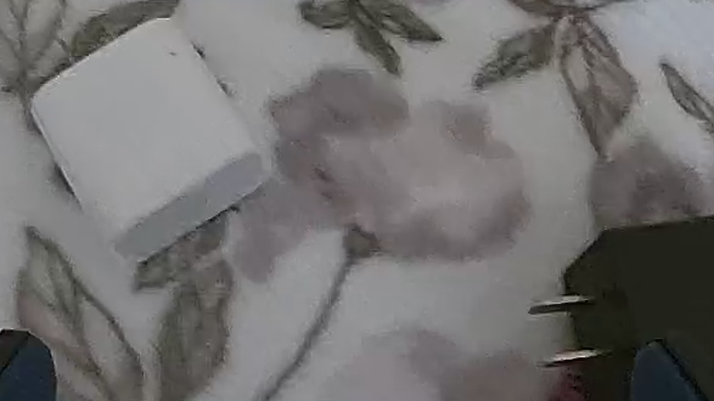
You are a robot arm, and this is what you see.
1. To drag the black plug adapter away from the white charger block at (149, 137), should I pull it leftward in the picture?
No
2. If a marble started at the black plug adapter and rolled straight toward the right edge of the photo, would it cross the photo's centre line?
No
3. Reading the picture downward from its upper edge, which comes last, the white charger block at (149, 137) or the black plug adapter?
The black plug adapter
4. If y increases upward from the bottom of the image, is the y of the white charger block at (149, 137) minus the y of the black plug adapter positive or negative?
Positive
